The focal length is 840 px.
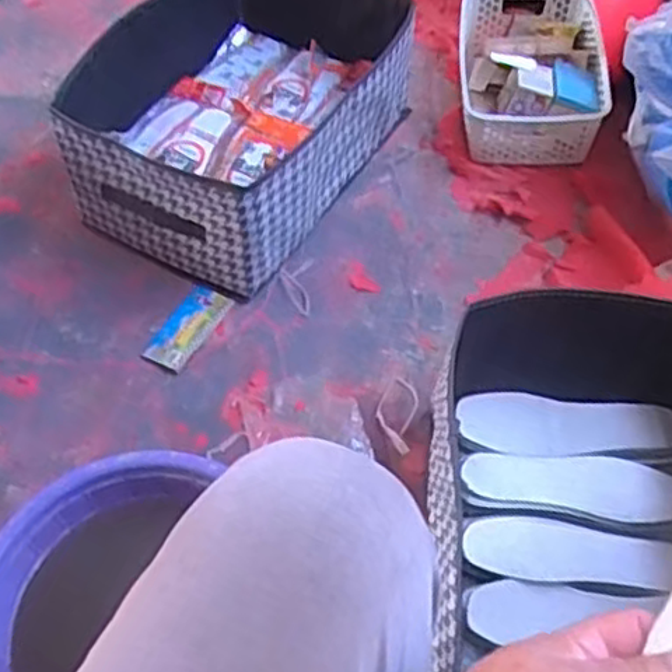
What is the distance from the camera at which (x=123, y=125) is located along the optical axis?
3.677ft

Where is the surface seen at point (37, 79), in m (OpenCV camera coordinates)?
(-0.480, -0.413, 1.332)

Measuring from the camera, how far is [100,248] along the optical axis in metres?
1.090

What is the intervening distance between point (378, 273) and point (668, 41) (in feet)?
1.387

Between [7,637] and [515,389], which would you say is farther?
[515,389]

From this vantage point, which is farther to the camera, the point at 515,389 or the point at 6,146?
the point at 6,146

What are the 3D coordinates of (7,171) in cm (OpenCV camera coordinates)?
(-46.9, -23.5, 118.3)

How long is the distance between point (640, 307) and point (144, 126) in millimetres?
697

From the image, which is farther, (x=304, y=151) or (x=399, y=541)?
(x=304, y=151)

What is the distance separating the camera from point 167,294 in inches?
40.90

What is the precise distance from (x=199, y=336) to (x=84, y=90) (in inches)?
13.50

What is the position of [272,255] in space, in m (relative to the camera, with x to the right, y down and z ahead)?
(-0.077, -0.097, 1.006)

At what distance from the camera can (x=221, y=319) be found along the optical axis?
1018 millimetres

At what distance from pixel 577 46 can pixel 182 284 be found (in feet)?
2.315

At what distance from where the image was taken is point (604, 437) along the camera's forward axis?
0.889m

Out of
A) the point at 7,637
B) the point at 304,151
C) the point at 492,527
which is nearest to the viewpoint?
the point at 7,637

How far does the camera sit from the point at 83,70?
40.43 inches

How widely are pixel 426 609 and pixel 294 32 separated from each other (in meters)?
1.020

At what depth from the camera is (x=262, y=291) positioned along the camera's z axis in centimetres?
104.0

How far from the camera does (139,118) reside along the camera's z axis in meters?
1.144

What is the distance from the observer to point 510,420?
0.903m

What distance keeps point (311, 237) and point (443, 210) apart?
188 millimetres

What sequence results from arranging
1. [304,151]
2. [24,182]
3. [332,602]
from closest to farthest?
[332,602] → [304,151] → [24,182]
